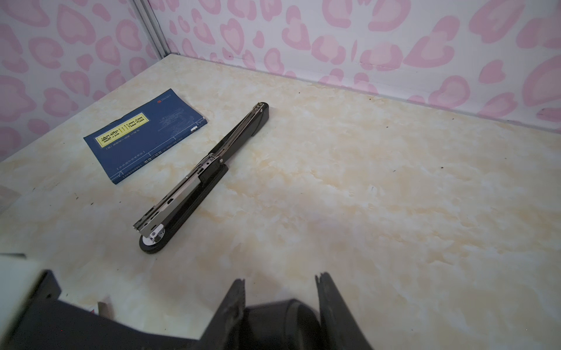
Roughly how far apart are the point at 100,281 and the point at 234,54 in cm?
53.4

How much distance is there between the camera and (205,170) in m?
0.287

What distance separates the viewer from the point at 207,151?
351mm

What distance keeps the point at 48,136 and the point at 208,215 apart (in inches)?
17.06

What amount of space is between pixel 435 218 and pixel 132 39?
827 millimetres

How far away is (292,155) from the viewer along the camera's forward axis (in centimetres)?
32.8

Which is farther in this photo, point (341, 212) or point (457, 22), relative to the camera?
point (457, 22)

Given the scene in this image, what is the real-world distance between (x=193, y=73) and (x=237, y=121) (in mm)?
248

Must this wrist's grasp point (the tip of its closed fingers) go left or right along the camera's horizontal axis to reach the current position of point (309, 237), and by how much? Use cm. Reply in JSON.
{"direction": "right", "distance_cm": 3.9}

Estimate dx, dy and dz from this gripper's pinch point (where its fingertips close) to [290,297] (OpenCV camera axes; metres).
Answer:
(0.013, 0.073, 0.118)

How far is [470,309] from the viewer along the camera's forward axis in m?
0.194

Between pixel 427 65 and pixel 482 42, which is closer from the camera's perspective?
pixel 482 42

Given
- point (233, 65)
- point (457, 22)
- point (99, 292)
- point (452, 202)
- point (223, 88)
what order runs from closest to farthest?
point (99, 292), point (452, 202), point (457, 22), point (223, 88), point (233, 65)

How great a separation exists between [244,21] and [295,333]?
0.562m

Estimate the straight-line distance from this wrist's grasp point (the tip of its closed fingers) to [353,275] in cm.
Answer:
16.0

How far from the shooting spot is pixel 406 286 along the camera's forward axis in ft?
0.688

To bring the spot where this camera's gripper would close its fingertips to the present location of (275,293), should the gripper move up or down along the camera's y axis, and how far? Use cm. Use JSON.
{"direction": "down", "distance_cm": 7.1}

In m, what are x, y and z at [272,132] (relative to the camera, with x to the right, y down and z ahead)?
(-0.012, -0.074, 0.363)

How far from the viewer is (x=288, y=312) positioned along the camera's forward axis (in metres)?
0.073

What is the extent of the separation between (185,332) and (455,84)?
0.543 metres

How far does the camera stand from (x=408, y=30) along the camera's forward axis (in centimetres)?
33.8

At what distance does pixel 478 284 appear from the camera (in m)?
0.205

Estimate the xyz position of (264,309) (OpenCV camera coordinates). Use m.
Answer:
(-0.005, 0.048, 0.075)

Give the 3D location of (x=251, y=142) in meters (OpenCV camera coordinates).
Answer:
(-0.050, -0.056, 0.354)

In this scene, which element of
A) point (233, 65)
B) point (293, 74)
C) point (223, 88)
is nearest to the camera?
point (223, 88)

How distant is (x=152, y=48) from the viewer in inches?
24.74

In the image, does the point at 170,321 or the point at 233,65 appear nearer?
the point at 170,321
